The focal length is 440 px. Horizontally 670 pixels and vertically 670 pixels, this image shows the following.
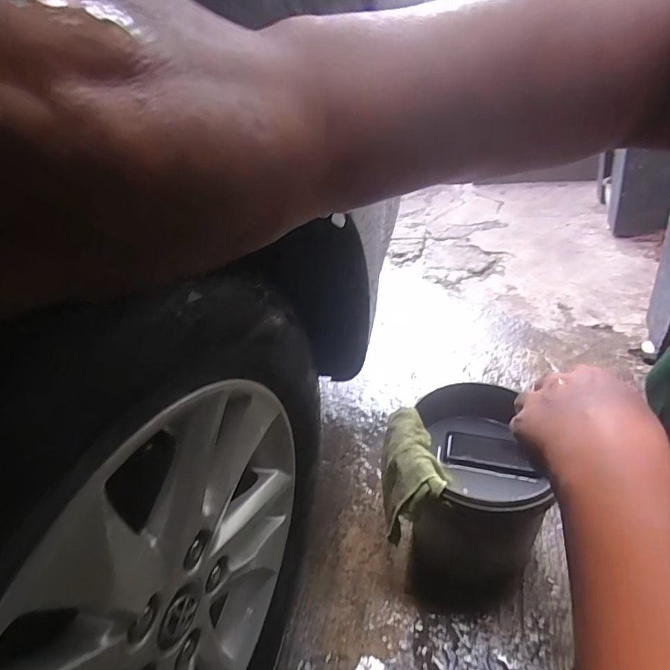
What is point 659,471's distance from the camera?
243 millimetres

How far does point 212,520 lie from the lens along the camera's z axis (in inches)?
16.26

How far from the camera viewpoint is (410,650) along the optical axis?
62.2 centimetres

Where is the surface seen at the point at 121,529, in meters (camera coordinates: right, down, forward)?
(-0.160, 0.145, 0.327)

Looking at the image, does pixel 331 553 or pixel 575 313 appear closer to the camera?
pixel 331 553

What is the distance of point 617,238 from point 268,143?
2114mm

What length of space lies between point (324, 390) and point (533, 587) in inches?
22.46

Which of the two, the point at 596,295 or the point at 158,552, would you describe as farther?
the point at 596,295

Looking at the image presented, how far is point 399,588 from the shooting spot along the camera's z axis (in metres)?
0.690

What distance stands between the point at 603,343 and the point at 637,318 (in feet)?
0.727

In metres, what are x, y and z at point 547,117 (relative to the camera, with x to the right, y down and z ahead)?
(0.100, -0.102, 0.206)

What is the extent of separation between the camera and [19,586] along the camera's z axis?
239 mm

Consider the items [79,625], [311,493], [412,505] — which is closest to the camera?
[79,625]

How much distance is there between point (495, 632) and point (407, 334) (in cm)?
72.3

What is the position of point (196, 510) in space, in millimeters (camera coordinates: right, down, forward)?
(-128, 162, 405)

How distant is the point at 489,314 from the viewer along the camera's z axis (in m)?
1.282

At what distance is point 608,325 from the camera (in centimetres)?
126.6

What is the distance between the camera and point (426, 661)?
611mm

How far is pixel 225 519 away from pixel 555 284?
1407 millimetres

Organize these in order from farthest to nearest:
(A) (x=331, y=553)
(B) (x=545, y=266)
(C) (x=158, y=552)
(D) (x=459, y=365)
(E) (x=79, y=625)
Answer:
(B) (x=545, y=266) > (D) (x=459, y=365) > (A) (x=331, y=553) > (C) (x=158, y=552) > (E) (x=79, y=625)

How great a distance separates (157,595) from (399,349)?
0.884m

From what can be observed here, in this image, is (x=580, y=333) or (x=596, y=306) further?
(x=596, y=306)

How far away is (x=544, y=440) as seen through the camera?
0.286 m
